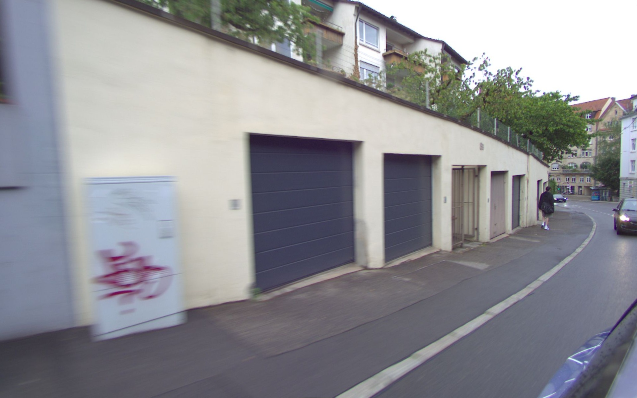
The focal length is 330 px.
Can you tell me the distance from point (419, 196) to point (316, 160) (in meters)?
3.47

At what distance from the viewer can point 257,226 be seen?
4.75m

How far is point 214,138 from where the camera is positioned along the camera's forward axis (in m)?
4.14

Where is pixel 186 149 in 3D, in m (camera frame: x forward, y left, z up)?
(3.91, 1.52, 0.52)

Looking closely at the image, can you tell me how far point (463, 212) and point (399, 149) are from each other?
157 inches

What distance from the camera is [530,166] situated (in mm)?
14588

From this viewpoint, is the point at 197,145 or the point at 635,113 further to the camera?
the point at 635,113

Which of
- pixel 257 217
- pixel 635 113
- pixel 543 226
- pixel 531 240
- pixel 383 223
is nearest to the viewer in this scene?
pixel 257 217

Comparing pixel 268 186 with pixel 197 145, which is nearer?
pixel 197 145

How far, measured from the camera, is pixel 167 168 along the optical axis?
12.3 ft

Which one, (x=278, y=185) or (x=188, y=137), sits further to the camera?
(x=278, y=185)

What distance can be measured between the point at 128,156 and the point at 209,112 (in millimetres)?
1062

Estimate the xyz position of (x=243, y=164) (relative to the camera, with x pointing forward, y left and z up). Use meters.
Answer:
(4.40, 0.94, 0.39)

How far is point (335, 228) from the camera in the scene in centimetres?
596

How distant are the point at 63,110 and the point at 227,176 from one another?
1772 mm

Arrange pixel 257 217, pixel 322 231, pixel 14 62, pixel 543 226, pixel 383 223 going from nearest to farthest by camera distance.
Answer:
pixel 14 62, pixel 257 217, pixel 322 231, pixel 383 223, pixel 543 226

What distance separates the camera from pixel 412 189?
7717 mm

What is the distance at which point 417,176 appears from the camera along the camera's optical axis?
7826 mm

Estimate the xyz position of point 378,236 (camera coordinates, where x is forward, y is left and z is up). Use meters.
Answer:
(6.50, -1.27, -0.78)

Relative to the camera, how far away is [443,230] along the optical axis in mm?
8319

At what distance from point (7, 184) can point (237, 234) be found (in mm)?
2310

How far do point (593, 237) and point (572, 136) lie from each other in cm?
1541

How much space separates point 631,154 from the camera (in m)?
56.2
